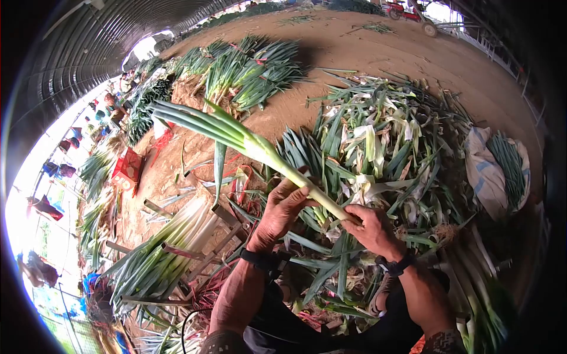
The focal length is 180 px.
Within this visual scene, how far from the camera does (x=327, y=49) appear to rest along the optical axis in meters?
1.967

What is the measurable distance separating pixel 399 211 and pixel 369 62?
1.749 m

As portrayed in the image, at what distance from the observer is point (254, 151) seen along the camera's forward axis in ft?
1.151

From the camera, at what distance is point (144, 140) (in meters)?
1.921

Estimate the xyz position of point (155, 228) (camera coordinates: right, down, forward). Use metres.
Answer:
(-0.964, 0.402, 1.107)

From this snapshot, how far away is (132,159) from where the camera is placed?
1.495 m

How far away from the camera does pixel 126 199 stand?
1.405 metres

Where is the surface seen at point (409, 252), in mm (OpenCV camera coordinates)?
(239, 143, 251)

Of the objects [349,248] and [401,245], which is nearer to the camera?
[401,245]

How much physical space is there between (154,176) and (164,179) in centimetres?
19.5

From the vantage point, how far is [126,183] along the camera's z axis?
1.387 meters

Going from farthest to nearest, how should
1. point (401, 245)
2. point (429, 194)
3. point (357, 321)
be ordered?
1. point (429, 194)
2. point (357, 321)
3. point (401, 245)

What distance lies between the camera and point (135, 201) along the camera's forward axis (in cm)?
132.4

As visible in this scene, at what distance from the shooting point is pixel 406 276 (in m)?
0.239

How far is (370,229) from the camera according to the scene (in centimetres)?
30.1

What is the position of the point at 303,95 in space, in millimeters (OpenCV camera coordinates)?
(193, -680, 1416)

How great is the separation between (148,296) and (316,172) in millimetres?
1051

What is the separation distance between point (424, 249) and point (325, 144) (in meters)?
0.792

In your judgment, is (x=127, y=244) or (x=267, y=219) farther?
(x=127, y=244)

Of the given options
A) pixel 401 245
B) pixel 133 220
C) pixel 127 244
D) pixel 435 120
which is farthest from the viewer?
pixel 133 220

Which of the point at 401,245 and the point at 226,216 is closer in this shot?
the point at 401,245

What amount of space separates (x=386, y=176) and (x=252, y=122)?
1.043m

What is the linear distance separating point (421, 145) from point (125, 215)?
241.6 cm
